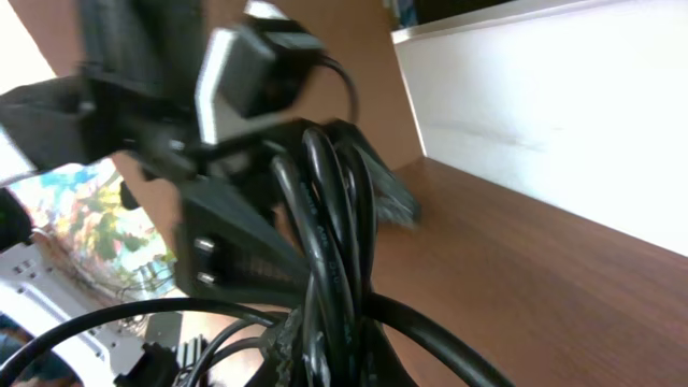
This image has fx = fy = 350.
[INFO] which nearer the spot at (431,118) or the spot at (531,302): spot at (531,302)
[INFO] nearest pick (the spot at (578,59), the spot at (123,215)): spot at (578,59)
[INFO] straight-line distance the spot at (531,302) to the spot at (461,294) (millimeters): 106
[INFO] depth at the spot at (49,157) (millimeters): 229
